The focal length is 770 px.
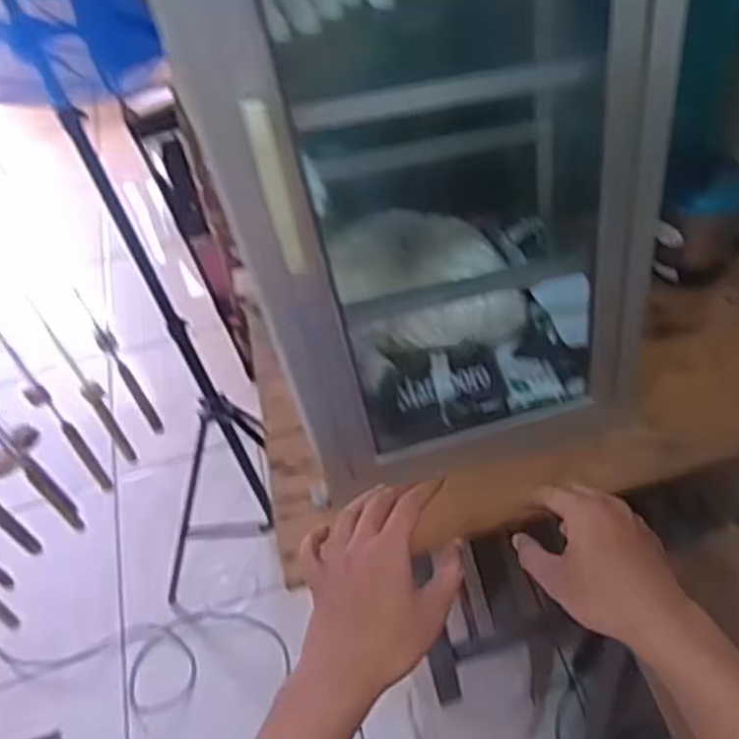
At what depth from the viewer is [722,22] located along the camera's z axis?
890 mm

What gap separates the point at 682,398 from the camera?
36.94 inches

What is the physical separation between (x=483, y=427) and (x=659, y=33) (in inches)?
17.47

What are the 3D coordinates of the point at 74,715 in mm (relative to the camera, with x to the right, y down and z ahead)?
(-498, 606, 1598)

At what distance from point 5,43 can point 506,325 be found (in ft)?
2.119

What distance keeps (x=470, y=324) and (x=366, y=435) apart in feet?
0.551

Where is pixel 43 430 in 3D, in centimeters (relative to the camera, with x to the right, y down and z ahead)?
(-43.9, 7.4, 123.1)

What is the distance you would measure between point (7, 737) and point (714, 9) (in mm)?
1661

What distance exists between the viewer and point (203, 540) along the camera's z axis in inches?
68.74

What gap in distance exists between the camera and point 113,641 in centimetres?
168.3

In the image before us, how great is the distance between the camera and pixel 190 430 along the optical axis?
4.784 feet

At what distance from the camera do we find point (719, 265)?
96.3 centimetres

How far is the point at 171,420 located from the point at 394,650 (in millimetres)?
991

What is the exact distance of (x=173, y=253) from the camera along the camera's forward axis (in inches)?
50.42

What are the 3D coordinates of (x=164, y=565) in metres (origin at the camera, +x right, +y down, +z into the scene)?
(-0.394, 0.388, 1.763)

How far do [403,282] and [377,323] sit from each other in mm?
72

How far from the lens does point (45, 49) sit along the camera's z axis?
3.174ft

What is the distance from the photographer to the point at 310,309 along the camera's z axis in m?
0.663
